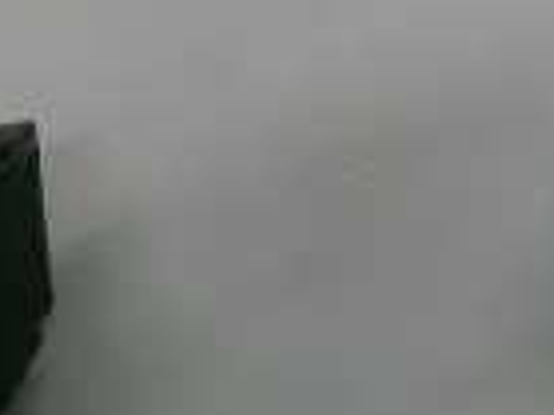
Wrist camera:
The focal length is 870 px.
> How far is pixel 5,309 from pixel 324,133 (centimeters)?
5.0 cm
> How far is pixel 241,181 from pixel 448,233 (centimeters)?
2.8 cm
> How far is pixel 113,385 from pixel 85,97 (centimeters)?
3.9 cm
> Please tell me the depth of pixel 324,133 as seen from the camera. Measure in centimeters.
11.6 cm
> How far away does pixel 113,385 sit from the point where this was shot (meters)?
0.105 m
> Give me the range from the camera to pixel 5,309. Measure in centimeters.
8.5 cm
